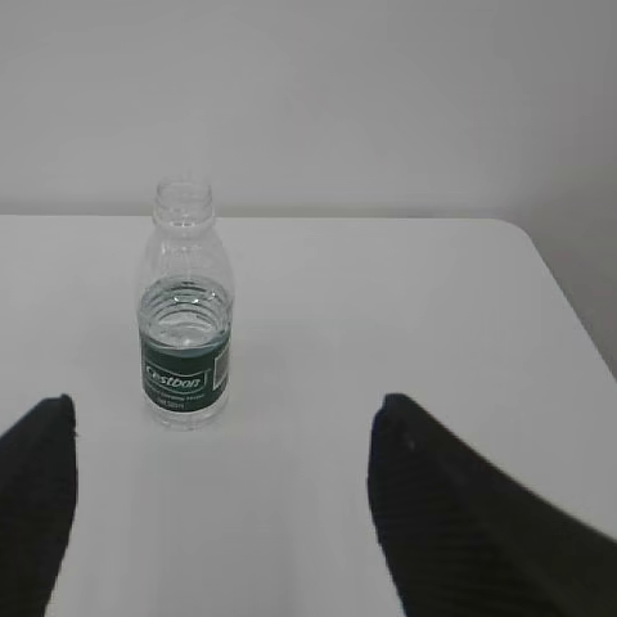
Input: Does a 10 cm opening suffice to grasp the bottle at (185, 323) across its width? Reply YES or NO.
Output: YES
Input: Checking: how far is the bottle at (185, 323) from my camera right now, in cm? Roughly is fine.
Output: 37
